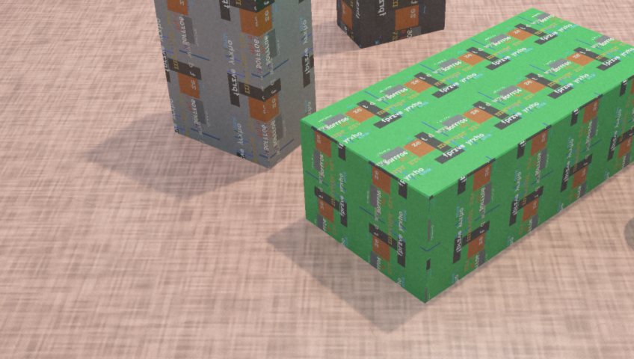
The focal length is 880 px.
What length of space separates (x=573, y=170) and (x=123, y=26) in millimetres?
499

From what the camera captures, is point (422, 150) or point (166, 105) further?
point (166, 105)

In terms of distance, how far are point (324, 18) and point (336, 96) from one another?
0.157 meters

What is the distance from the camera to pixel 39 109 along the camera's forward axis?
781 millimetres

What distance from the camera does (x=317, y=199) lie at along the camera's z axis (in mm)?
615

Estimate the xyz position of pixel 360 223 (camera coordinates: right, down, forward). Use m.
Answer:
(0.029, 0.029, 0.584)

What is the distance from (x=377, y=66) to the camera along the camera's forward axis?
2.684ft

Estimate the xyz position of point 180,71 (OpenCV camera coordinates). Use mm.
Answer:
(-107, -85, 695)

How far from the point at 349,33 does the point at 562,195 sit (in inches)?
12.48

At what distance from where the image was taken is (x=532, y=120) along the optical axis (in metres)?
0.576

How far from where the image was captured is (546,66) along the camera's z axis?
2.077 feet

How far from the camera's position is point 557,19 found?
2.272 feet

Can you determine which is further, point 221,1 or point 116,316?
point 221,1

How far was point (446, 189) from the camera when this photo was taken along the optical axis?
52.3cm

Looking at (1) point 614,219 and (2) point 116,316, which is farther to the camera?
(1) point 614,219

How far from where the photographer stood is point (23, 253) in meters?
0.622

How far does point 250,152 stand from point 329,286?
0.158 meters
